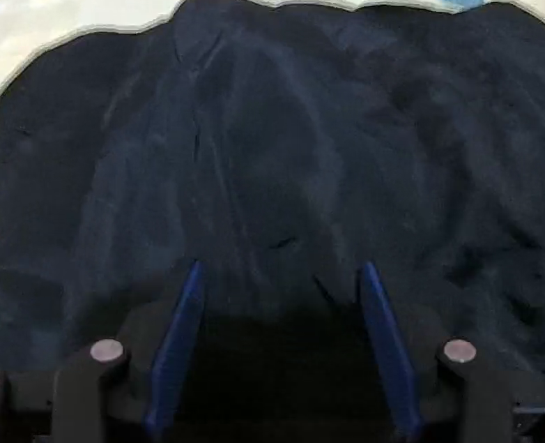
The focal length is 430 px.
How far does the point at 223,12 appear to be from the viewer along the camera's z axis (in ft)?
0.610

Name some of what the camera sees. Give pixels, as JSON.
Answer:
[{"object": "large dark navy garment", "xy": [321, 153]}]

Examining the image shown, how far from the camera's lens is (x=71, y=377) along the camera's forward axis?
0.069 metres

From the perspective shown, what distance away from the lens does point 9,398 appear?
0.220 ft

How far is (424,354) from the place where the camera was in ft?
0.258

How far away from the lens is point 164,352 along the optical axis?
0.266 feet

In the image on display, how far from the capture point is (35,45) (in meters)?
0.317

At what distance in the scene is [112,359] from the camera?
0.075 metres

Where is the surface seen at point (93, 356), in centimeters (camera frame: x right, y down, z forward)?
(-3.4, 2.7, 7.5)

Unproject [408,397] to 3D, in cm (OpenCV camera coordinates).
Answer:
(2.4, 3.3, 7.2)

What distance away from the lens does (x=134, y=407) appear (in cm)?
6.8
